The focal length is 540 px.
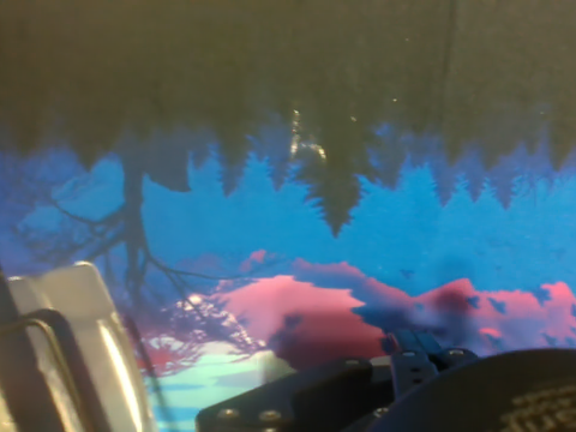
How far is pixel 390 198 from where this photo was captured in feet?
1.385

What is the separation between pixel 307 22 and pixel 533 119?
0.632ft

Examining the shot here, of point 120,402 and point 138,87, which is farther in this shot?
point 138,87

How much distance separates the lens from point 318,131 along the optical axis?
424 mm

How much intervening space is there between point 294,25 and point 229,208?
0.150 metres

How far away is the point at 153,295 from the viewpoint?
42.9 centimetres

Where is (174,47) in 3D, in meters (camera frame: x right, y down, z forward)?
(-0.087, -0.130, 0.427)

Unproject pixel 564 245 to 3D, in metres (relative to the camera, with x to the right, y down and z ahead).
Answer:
(0.219, 0.023, 0.420)

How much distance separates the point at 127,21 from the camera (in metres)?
0.428

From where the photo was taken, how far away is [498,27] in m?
0.417

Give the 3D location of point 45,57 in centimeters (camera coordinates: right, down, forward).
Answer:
(-18.5, -12.2, 43.0)

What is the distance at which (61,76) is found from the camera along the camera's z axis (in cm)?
43.0

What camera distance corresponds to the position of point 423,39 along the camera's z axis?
419 millimetres

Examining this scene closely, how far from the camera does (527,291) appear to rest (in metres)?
0.420

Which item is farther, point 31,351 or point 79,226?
point 79,226

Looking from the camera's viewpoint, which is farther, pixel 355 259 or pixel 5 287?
pixel 355 259

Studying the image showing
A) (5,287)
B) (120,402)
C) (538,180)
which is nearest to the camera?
(5,287)

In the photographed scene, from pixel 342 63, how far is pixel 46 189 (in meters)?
0.248

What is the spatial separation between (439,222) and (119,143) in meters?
0.257

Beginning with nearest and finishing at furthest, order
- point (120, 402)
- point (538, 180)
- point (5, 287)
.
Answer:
point (5, 287), point (120, 402), point (538, 180)

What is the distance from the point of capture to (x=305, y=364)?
0.426 metres

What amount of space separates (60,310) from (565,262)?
1.210 ft

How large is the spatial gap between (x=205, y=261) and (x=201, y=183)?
61mm
